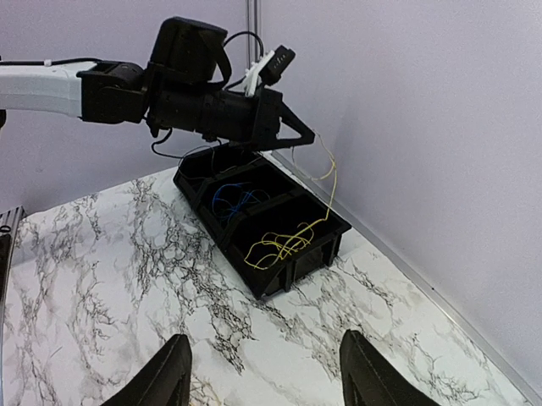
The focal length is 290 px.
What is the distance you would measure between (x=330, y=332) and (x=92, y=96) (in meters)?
0.431

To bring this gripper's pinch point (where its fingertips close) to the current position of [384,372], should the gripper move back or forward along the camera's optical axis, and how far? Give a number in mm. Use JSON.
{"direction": "back", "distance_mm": 29}

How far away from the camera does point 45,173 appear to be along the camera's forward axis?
2.035 feet

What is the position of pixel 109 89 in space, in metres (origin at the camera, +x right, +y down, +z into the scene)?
(-0.161, -0.116, 0.260)

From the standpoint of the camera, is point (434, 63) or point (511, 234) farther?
point (434, 63)

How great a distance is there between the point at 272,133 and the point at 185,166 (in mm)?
346

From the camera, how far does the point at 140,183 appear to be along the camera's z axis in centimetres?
69.1

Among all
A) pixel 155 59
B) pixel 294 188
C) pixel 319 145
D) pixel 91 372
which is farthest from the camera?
pixel 319 145

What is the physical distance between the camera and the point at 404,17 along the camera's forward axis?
0.338m

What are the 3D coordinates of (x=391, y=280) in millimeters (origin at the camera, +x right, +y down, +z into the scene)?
(219, 137, 456)

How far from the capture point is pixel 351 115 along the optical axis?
516 millimetres

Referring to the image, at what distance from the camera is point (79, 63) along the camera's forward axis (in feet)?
0.878

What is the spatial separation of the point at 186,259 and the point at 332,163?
357 millimetres

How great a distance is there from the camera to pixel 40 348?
33.1cm

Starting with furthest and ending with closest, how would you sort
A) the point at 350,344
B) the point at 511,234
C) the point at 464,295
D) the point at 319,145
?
the point at 319,145 → the point at 464,295 → the point at 511,234 → the point at 350,344

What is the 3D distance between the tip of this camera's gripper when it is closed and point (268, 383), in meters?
0.300

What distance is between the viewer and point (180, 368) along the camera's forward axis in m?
0.082

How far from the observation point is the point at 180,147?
792 millimetres

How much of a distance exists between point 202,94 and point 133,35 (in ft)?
1.467

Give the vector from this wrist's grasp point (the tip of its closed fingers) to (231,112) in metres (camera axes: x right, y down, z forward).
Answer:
(-0.037, -0.151, 0.222)

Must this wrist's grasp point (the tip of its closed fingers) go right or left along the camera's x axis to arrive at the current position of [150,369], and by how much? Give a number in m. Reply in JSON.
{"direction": "left", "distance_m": 0.033}

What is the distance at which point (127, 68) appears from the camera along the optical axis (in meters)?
0.283

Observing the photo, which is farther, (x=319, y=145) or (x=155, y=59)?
(x=319, y=145)

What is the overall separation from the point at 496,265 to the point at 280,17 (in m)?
0.663

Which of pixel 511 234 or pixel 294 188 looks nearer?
pixel 511 234

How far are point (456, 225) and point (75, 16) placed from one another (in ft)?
2.787

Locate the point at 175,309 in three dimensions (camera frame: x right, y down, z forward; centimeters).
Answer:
(-13.7, 16.8, 41.8)
